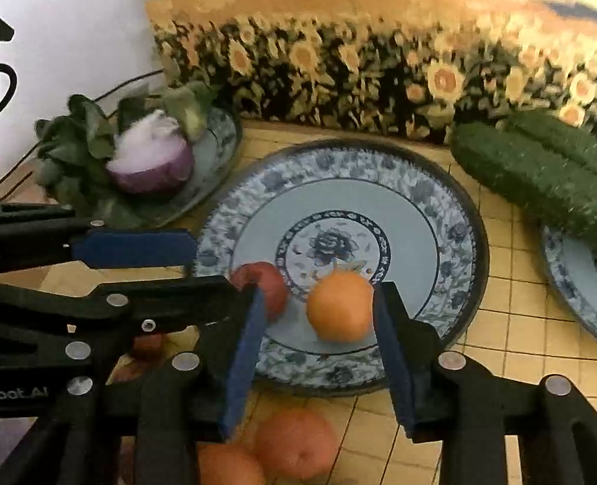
I need to know which is nearer the camera, the round orange located at [340, 305] or pixel [312, 33]. The round orange located at [340, 305].
What is the Euclidean distance between pixel [169, 79] and the round orange located at [340, 305] (millimeters)? 301 mm.
Tell me how far into the scene pixel [233, 336] sits, measured from the camera. (in millimeters) 95 mm.
Pixel [486, 215] is how far from pixel [233, 336] (millimeters)? 190 mm.
Which is closer: pixel [58, 261], pixel [463, 19]? Pixel [58, 261].
How far off is pixel [486, 215] from whoever took this picture (millimeters)? 216 mm.
How far back from the lens is pixel [39, 213] (millimeters)? 141 mm.
